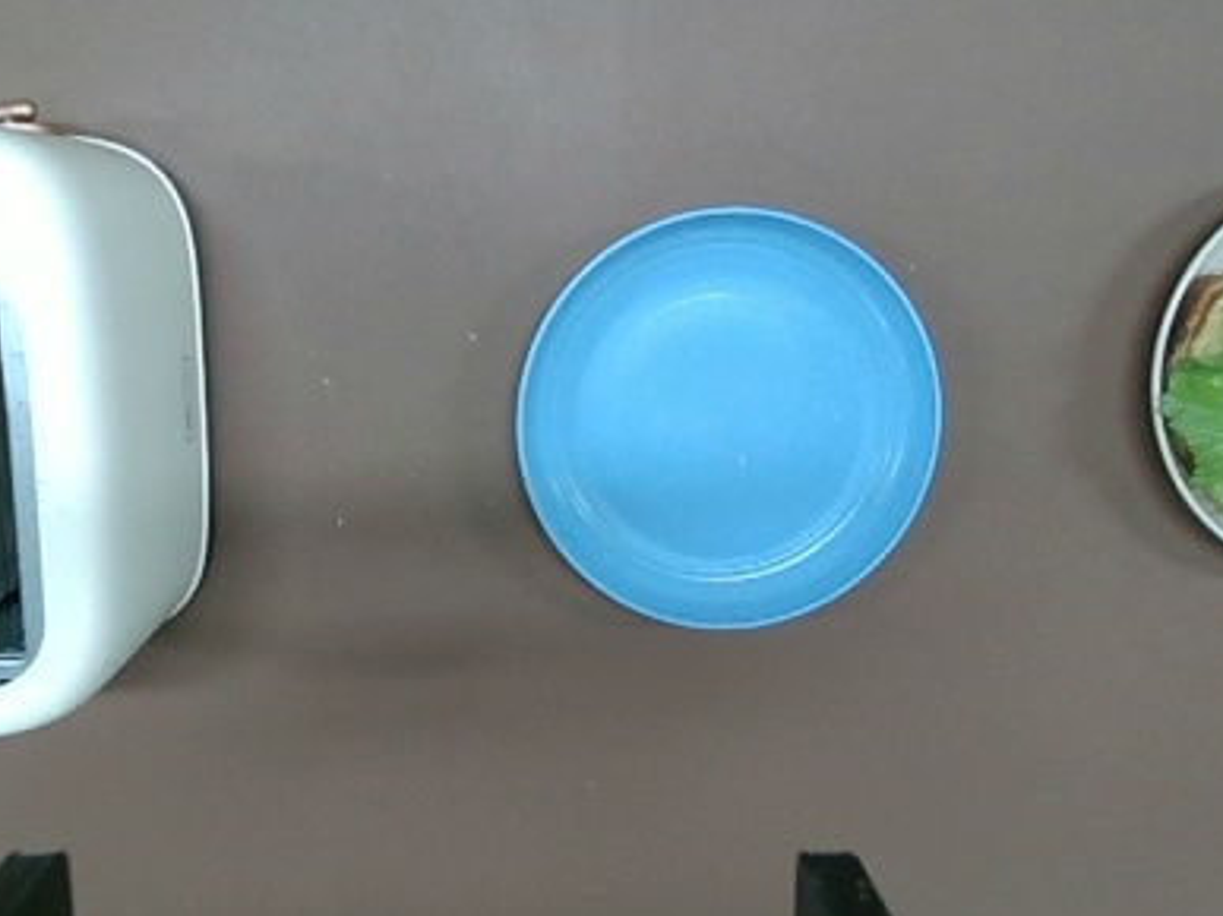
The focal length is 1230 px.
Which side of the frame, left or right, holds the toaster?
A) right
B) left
B

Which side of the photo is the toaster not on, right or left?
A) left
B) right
B

